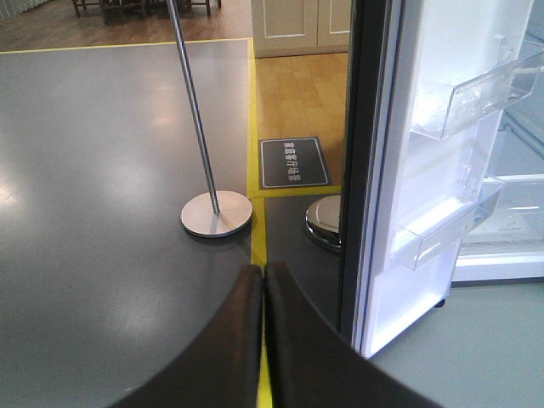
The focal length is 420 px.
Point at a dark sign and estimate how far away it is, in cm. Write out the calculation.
Position in the image: (291, 161)
Opposite edges: (261, 164), (324, 160)
Span in the image = √((324 - 261)² + (164 - 160)²) = 63 px
Physical span ≈ 28.6 cm
Depth = focal length · physical span / span in the image = 420 · 28.6 / 63 = 190.7 cm
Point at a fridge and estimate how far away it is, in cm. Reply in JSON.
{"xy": [440, 210], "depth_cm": 87.2}
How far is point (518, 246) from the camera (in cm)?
122.3
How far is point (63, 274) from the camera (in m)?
1.42
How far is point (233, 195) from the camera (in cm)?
167.6
